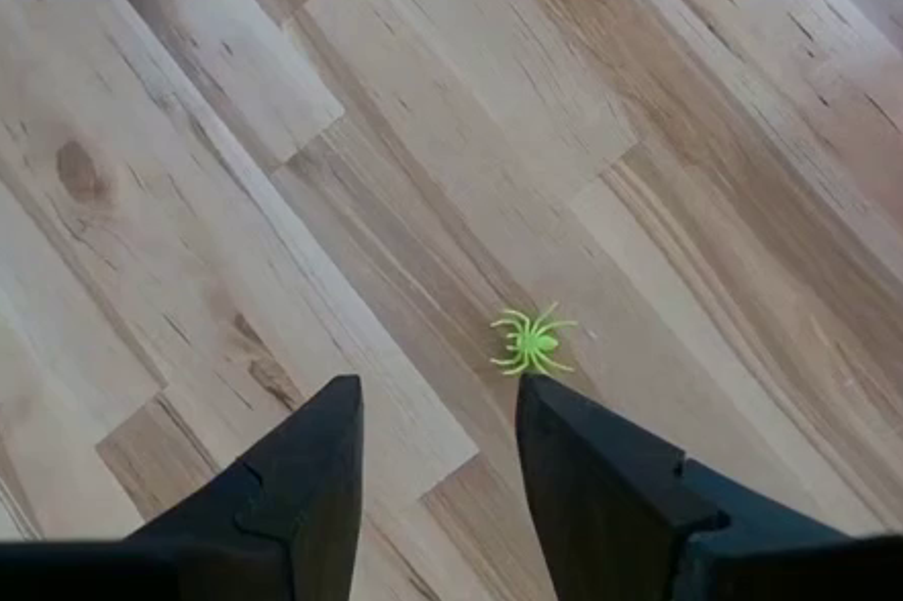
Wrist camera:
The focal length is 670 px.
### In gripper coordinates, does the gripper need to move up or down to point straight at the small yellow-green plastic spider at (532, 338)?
Down

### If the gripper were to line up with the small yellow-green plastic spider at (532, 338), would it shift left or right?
Right

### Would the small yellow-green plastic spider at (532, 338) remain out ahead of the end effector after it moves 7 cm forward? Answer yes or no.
Yes

